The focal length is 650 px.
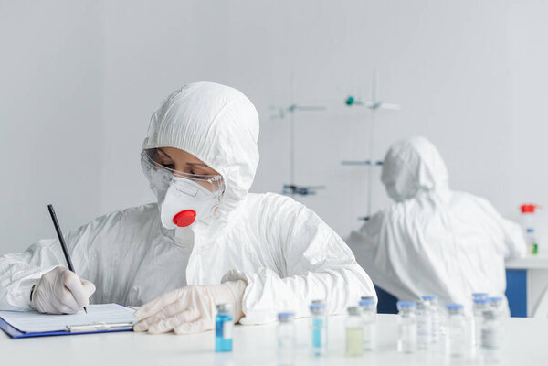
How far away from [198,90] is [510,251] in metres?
2.12

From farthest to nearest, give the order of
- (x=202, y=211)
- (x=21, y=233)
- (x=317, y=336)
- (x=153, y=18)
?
(x=153, y=18) > (x=21, y=233) > (x=202, y=211) > (x=317, y=336)

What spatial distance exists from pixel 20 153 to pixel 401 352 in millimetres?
2338

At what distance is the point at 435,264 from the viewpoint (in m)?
2.82

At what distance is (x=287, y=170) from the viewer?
4.14m

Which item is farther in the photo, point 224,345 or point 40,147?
point 40,147

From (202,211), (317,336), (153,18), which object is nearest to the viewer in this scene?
(317,336)

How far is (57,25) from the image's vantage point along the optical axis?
310cm

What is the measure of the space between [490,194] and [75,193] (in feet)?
7.81

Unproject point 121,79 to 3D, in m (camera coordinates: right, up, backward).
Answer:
(-0.85, 0.58, -3.65)

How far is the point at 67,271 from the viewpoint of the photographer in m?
1.29

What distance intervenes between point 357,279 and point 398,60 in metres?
2.93

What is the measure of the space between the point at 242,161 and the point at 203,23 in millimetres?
2690

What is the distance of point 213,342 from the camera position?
106 centimetres

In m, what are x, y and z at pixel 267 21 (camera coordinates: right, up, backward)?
(-0.04, 1.04, -4.19)

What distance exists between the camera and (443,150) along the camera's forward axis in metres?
3.98

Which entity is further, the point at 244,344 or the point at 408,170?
the point at 408,170

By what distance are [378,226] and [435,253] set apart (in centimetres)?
30

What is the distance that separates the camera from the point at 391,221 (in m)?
2.94

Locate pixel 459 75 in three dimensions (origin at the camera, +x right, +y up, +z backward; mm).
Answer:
(1137, 656, -3986)

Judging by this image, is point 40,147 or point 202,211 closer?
point 202,211

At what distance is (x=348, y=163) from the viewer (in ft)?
13.2

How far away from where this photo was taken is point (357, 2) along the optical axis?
162 inches
